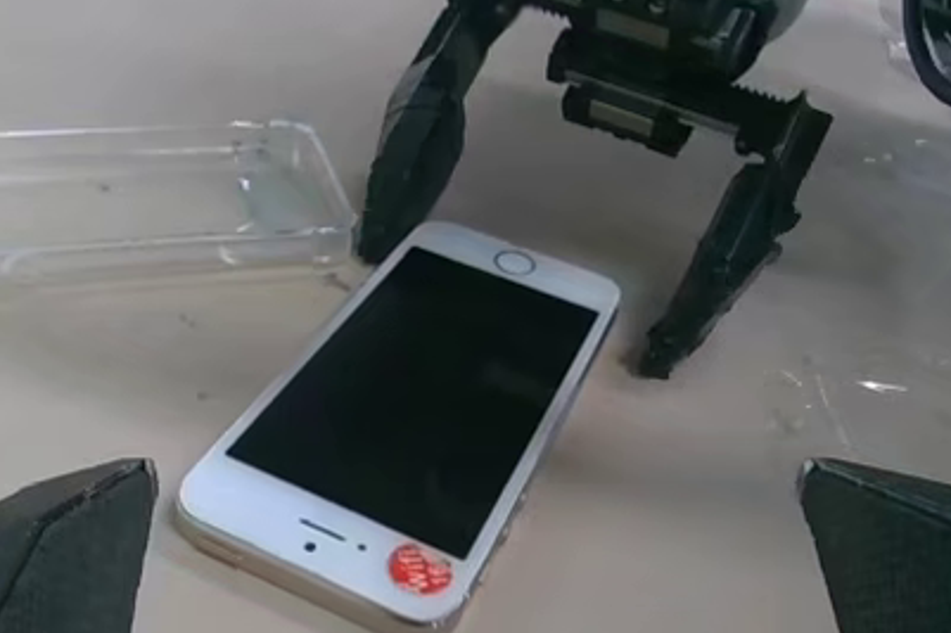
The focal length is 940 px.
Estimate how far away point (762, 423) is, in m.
0.202
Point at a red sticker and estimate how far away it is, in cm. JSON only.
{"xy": [423, 574], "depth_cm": 15.8}
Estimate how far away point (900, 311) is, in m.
0.239
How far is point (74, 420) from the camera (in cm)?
18.0
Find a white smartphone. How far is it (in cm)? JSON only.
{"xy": [366, 487], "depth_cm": 17.2}
